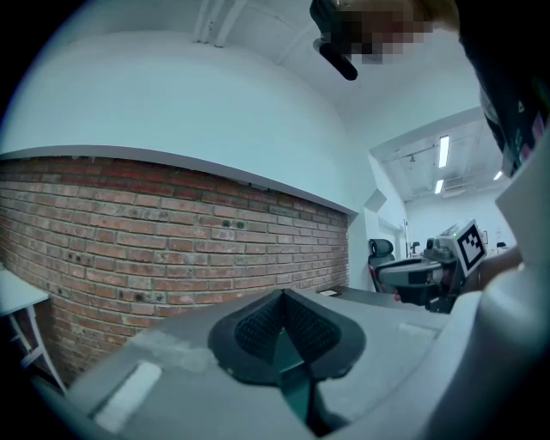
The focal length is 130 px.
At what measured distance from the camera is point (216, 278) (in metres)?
0.519

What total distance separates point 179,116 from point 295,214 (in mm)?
813

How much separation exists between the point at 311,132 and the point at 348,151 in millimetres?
625

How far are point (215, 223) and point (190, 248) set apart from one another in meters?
0.158

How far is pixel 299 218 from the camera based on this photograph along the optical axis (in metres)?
0.844

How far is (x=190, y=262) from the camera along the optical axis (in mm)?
475

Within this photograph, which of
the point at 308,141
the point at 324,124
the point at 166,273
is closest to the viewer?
the point at 166,273

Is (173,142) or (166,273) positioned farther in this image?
(166,273)

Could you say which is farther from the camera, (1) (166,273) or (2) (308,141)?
(2) (308,141)

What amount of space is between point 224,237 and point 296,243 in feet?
1.430

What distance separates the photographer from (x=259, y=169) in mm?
580

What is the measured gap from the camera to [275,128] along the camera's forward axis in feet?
2.225

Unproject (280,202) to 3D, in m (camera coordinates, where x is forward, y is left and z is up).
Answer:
(0.783, -0.024, 0.113)

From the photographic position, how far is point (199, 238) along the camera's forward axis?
514 millimetres

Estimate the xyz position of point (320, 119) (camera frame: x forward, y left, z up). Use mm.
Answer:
(1034, -429, 981)

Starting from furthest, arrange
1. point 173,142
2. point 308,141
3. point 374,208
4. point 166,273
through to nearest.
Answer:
point 374,208 → point 308,141 → point 166,273 → point 173,142

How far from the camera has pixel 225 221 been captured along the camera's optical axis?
0.589 m

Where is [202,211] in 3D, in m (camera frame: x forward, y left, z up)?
(0.537, 0.335, 0.041)

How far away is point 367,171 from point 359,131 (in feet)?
1.958

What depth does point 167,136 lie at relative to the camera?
0.367 meters

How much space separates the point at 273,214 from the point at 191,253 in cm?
46.5

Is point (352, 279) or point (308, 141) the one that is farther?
point (352, 279)

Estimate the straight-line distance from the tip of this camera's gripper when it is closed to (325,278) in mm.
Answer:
939

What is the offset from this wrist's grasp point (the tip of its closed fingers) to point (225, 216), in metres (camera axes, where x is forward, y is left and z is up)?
(0.483, 0.251, 0.072)

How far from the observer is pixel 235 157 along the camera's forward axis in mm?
519

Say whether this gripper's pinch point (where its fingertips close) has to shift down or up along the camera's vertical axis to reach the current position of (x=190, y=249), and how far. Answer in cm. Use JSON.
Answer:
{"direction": "down", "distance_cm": 6.9}

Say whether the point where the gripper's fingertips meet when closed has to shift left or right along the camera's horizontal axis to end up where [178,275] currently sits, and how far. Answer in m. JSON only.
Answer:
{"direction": "left", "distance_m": 0.415}
